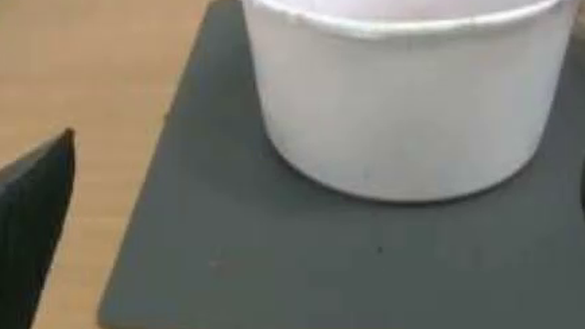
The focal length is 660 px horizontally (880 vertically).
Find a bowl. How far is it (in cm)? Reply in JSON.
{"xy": [410, 50], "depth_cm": 32.9}
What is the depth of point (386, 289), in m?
0.337
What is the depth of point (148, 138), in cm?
46.6
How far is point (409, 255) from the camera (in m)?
0.355
